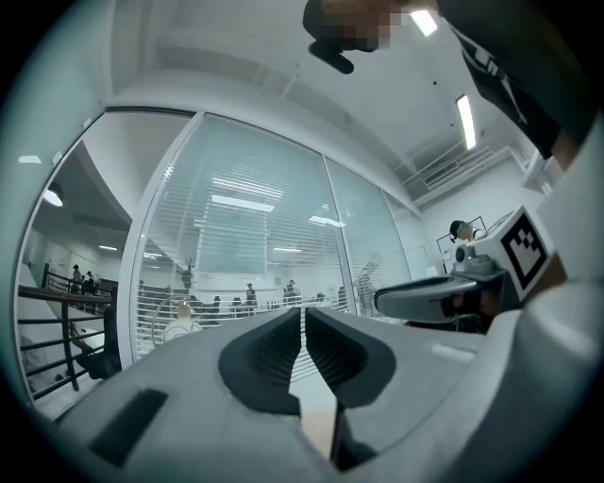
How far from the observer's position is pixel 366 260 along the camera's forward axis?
1.02 meters

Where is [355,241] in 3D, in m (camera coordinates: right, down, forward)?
(0.393, 0.022, 1.017)

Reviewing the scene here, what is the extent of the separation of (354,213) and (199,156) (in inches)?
45.74

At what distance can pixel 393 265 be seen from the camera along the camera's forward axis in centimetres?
122.7

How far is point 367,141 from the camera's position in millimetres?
2082

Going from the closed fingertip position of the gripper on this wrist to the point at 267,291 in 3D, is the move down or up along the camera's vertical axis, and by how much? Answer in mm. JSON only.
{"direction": "down", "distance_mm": 186}

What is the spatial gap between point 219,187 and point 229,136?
45.0 cm

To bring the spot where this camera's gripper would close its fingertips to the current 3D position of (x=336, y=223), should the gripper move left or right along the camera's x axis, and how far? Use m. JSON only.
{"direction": "right", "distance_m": 0.235}

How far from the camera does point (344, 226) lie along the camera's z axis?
3.332 ft

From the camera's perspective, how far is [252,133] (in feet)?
2.92

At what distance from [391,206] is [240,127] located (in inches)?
76.84

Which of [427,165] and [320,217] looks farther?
[427,165]

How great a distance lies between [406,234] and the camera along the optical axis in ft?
5.71

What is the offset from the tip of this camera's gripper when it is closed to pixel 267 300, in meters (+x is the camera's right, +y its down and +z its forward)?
(-0.164, 0.226, 0.497)

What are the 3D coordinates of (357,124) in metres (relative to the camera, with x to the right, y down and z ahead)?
(0.867, -1.816, 1.808)

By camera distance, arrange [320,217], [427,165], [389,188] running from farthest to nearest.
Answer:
[427,165] > [389,188] > [320,217]

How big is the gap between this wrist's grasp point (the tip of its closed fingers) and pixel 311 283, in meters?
0.67

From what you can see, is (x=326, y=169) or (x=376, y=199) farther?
(x=376, y=199)

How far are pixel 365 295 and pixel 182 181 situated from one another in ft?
4.11

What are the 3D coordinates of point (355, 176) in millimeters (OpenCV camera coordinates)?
(588, -689, 1453)

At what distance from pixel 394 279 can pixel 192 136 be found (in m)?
1.91

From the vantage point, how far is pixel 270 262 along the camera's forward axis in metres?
0.68

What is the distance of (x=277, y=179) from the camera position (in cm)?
86.3

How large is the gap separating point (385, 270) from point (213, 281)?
1246 millimetres

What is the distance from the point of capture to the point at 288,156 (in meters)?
1.00

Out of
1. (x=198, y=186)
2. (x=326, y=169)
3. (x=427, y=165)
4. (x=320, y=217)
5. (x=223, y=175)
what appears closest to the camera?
(x=198, y=186)
